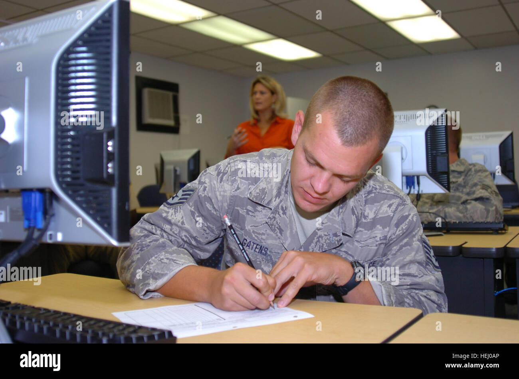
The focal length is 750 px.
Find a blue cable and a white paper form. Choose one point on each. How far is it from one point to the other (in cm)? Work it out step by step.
Blue cable: at (33, 208), depth ≈ 105.3 cm
White paper form: at (207, 318), depth ≈ 121.0 cm
Offset in the image plane ≈ 29.3 cm
Depth offset = 121.0 − 105.3 = 15.7 cm
Total distance = √(offset in the image plane² + depth offset²) = √(29.3² + 15.7²) = 33.2 cm
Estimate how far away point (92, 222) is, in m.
1.03
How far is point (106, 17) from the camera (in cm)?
102.9
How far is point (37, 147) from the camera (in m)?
1.04
